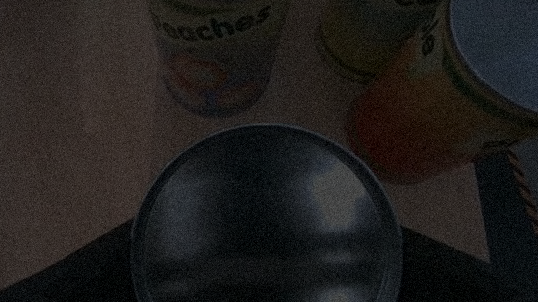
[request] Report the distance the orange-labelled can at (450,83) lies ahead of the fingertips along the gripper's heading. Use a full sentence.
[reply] Counting only the direction the gripper points, the orange-labelled can at (450,83) is ahead of the jaw tips by 34 mm.
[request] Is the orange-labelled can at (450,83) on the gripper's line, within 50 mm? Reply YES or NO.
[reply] NO
